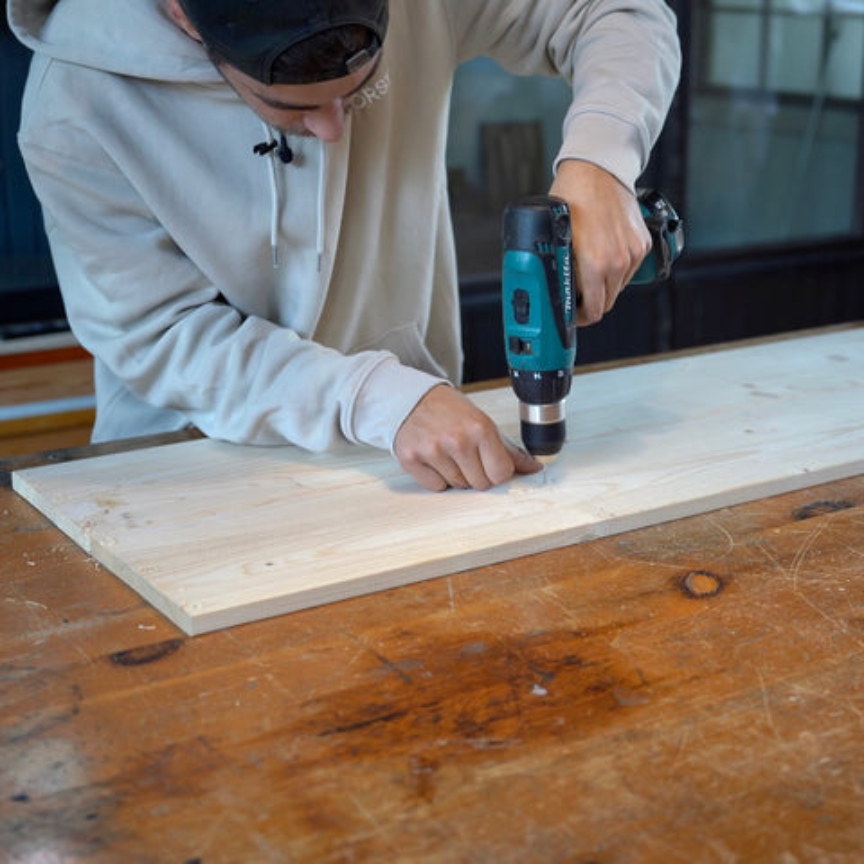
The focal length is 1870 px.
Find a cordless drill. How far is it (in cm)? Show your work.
Position in the image: (557, 305)
Edges: (522, 441), (641, 189)
Apparent size = √((641 − 522)² + (441 − 189)²) = 279 px
Real size ≈ 19.5 cm
Depth = focal length × real size ÷ apparent size = 1870 × 19.5 ÷ 279 = 130.7 cm
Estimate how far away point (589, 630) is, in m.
1.130
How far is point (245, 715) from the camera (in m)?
1.059
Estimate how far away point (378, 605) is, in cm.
117.4
